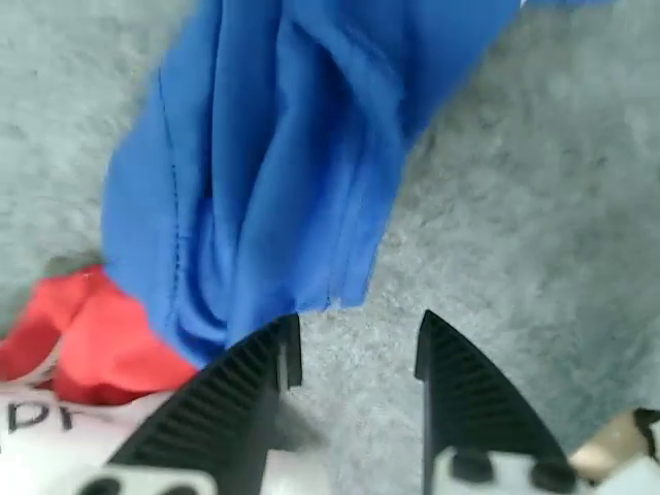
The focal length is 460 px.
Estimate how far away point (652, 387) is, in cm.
19.7
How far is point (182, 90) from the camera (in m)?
0.166
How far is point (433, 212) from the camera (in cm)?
18.2
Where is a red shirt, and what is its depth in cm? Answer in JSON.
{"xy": [84, 341], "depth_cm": 17.4}
